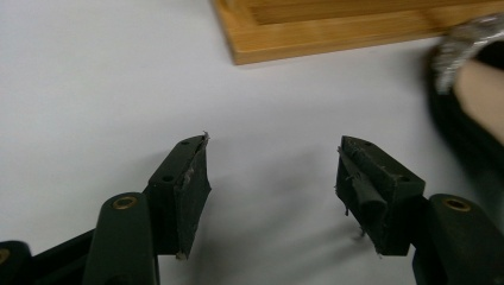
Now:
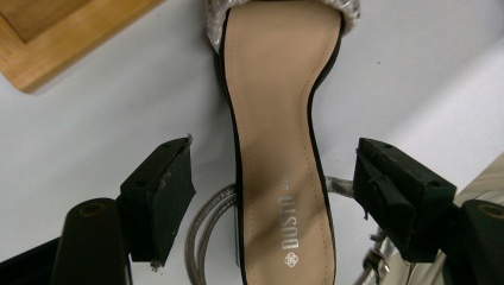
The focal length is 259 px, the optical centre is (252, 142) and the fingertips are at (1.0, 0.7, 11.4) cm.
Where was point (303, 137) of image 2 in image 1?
out of view
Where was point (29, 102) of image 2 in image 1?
[230, 71]
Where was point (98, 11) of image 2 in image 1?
[330, 25]
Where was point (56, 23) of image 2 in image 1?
[290, 22]
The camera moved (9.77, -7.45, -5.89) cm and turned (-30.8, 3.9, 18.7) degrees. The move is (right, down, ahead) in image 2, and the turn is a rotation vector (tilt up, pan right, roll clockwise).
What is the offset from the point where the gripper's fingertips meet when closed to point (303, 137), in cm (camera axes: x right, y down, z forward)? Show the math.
In image 1: out of view, so can't triangulate
Estimated depth ≈ 15.3 cm
Right of the camera = (x - centre x) · depth / focal length = (303 - 252) · 15.3 / 259 = 3.0 cm
Down from the camera = (y - centre y) · depth / focal length = (137 - 142) · 15.3 / 259 = -0.3 cm
Offset = (right, down, depth) - fingertips = (3.0, -0.3, 15.3) - (1.0, 0.7, 11.4) = (2.0, -1.0, 3.9) cm
Is that point where the fingertips would close? no
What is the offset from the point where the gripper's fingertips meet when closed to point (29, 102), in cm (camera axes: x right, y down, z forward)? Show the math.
In image 1: (230, 71)
Lens distortion: small
With the camera's turn undone = (230, 71) rotated by (30.8, -3.9, -18.7) degrees = (141, -105)
Shift in y = -105 - 102 = -207 px
Pixels from centre = -105 - 142 = -247 px
Depth = (focal length · move down - pixels from centre · move ahead) / shift = (259 · (-7.45) - (-247) · (-5.89)) / (-207) = (-1929.55 - 1454.83) / (-207) = -3384.38 / (-207) = 16.3 cm
Right of the camera ≈ -14.2 cm
Down from the camera ≈ -2.6 cm
Offset = (right, down, depth) - fingertips = (-14.2, -2.6, 16.3) - (1.0, 0.7, 11.4) = (-15.2, -3.3, 4.9) cm
Is that point where the fingertips would close? no
